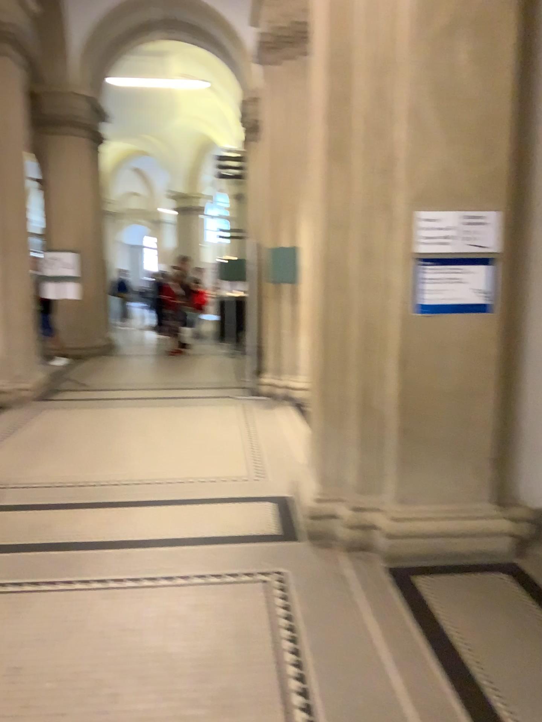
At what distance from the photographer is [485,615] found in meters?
2.67

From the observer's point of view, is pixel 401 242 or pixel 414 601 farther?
pixel 401 242

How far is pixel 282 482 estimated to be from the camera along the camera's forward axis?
14.4 ft

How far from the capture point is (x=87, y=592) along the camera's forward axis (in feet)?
9.43

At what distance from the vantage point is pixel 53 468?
4.55m

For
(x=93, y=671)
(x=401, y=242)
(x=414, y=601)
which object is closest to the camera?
(x=93, y=671)

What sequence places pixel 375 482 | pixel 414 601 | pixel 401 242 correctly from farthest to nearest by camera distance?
pixel 375 482 → pixel 401 242 → pixel 414 601

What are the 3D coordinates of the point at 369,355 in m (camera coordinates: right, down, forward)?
(0.52, -0.02, 3.23)

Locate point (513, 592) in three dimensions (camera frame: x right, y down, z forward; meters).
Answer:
(1.15, 1.11, 2.87)

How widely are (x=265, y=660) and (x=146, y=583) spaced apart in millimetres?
829

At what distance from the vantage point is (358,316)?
3.25m

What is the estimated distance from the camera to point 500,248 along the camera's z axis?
121 inches

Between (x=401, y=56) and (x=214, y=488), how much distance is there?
9.69 feet

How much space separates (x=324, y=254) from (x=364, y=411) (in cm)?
90

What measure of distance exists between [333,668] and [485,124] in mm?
2573

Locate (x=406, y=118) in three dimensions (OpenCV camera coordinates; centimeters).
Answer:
(66, -118, 296)

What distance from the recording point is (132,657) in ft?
7.79

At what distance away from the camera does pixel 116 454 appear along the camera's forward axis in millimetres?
4840

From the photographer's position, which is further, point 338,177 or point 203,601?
point 338,177

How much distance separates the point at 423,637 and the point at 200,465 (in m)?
2.49

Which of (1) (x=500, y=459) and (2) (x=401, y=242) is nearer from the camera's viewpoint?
(2) (x=401, y=242)

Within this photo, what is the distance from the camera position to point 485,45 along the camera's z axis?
2.91m

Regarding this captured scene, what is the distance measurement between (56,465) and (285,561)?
2.25 m
